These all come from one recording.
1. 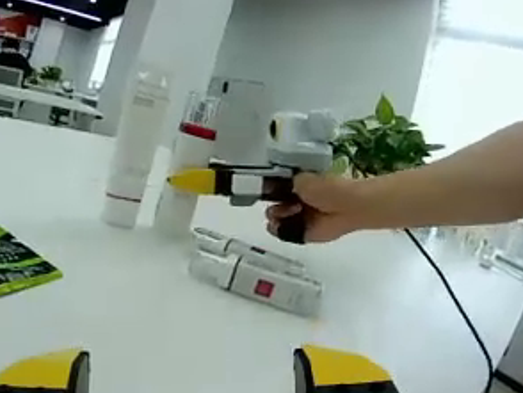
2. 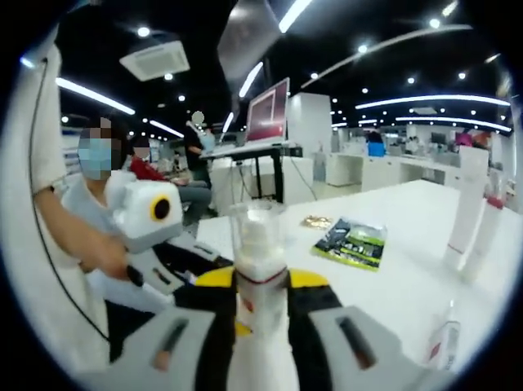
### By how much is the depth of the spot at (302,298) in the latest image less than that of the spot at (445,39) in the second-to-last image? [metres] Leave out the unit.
2.30

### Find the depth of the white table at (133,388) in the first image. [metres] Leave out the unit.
0.17

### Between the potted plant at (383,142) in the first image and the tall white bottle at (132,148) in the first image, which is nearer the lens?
tall white bottle

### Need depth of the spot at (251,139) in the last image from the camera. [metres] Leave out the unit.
0.77

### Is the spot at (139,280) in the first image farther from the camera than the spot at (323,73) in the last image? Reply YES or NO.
NO.

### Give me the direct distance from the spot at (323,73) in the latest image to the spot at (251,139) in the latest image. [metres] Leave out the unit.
3.60

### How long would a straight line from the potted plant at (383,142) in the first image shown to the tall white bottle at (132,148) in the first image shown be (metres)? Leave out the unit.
0.89

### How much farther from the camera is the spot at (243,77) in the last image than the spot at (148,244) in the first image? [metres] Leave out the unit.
0.30

